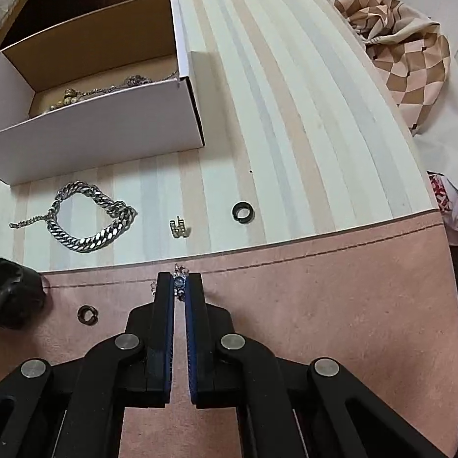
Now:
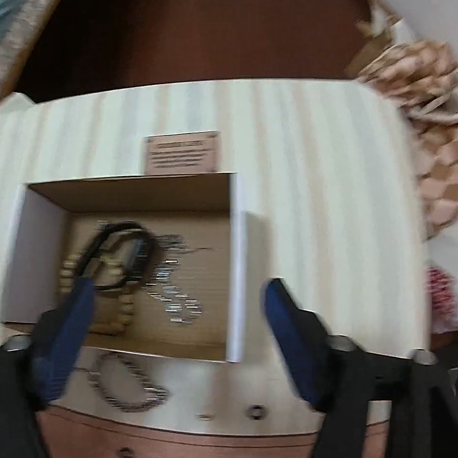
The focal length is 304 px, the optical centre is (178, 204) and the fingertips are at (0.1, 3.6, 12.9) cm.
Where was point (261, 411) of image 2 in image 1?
[246, 210]
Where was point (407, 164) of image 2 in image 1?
[345, 27]
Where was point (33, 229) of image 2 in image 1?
[1, 83]
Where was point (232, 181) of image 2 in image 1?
out of view
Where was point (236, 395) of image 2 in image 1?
[212, 198]
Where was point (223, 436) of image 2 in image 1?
[206, 257]
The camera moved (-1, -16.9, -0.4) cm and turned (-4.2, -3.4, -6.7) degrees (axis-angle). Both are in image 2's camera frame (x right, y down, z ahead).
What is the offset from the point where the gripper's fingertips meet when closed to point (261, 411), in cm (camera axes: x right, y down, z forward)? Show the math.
In image 1: (246, 210)
Lens distortion: too large to triangulate
Estimated depth: about 19.5 cm
Right of the camera: about 6.6 cm
Down from the camera: about 16.6 cm
From the fingertips = (right, down, depth) - fingertips = (6.6, 16.6, 19.5) - (0.1, 3.6, 12.9) = (6.5, 13.0, 6.6) cm
Between the fingers? no
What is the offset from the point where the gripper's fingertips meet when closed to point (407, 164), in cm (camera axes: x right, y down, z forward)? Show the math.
In image 1: (345, 27)
Lens distortion: too large to triangulate
Estimated depth: about 23.5 cm
Right of the camera: about 22.6 cm
Down from the camera: about -3.9 cm
From the fingertips = (right, down, depth) - fingertips = (22.6, -3.9, 23.5) - (0.1, 3.6, 12.9) = (22.5, -7.5, 10.6) cm
Between the fingers? no
